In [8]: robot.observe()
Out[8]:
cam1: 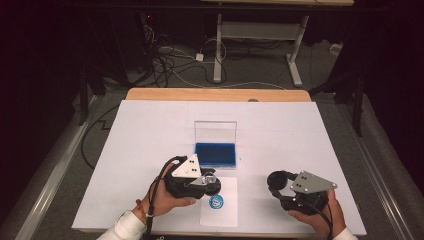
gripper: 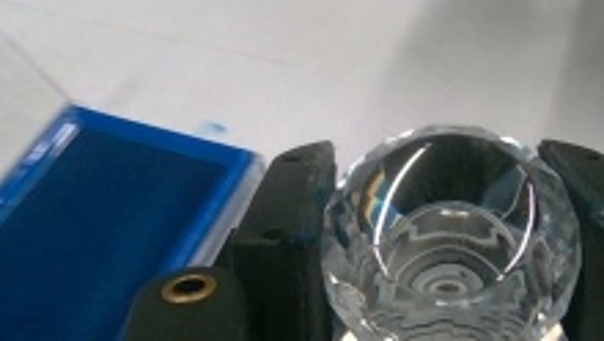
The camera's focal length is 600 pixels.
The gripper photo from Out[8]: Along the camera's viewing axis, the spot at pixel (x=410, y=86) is 266mm out.
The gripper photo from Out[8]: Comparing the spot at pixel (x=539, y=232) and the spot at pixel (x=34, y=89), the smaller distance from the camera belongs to the spot at pixel (x=539, y=232).
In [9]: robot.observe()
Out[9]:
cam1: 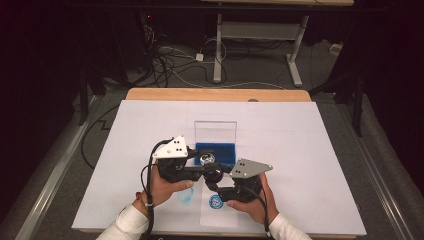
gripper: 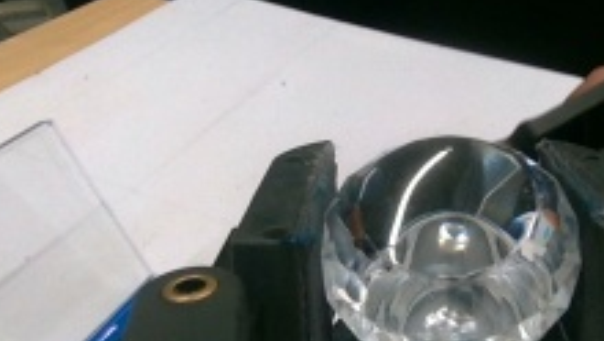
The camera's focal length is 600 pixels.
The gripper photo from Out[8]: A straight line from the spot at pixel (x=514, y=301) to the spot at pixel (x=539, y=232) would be 12mm long.
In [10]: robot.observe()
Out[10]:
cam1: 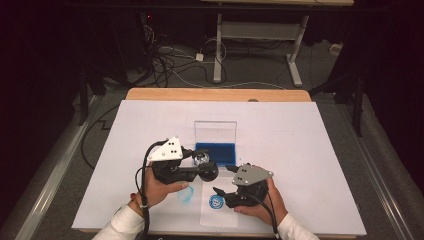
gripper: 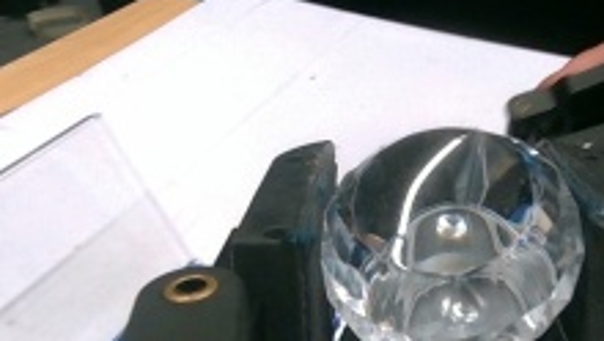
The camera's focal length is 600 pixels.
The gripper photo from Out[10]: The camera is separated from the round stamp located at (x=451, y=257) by 87mm.
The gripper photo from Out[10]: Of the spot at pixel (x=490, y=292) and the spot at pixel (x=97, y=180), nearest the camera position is the spot at pixel (x=490, y=292).
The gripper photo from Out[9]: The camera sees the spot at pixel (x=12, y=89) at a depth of 463mm.
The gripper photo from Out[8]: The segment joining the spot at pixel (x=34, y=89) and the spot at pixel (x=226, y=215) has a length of 130mm.
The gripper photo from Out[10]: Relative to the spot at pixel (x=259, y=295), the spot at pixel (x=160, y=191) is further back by 296mm.
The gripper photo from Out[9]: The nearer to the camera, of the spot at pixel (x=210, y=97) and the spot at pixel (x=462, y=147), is the spot at pixel (x=462, y=147).
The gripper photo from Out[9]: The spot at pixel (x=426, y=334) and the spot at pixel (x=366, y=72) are 420mm apart.
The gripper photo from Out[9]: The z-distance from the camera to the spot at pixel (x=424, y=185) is 97mm.
